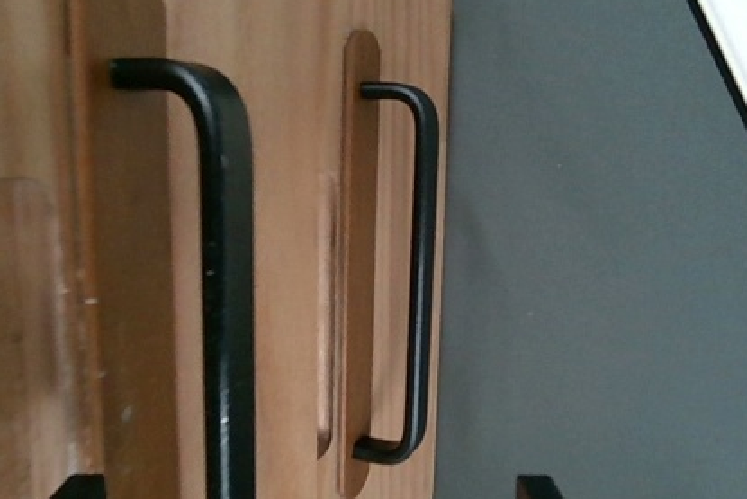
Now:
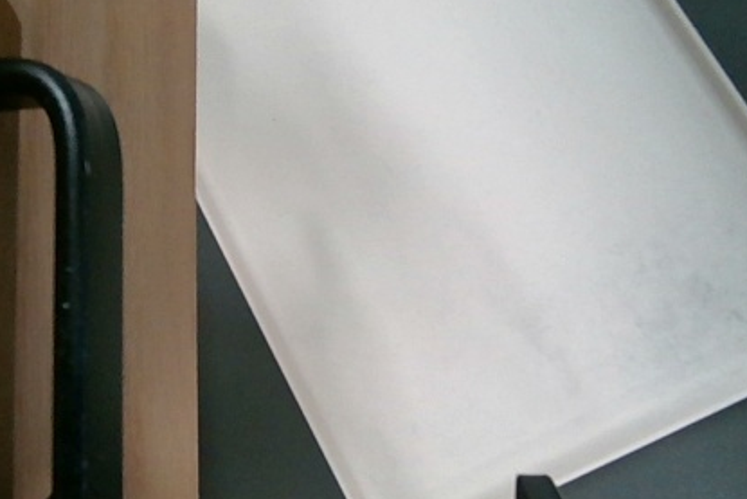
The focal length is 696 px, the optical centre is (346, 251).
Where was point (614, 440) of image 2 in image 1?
out of view
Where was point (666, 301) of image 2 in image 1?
out of view
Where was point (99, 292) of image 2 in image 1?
moved
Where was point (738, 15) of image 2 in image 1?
out of view
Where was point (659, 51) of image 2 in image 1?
out of view
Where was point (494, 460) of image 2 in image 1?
out of view
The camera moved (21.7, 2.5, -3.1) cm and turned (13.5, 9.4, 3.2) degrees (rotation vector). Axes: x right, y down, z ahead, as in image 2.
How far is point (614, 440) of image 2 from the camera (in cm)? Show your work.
In image 1: out of view, so can't triangulate
Depth by eye ≈ 34.3 cm
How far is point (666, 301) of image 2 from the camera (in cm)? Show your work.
In image 1: out of view, so can't triangulate
Depth by eye ≈ 34.0 cm
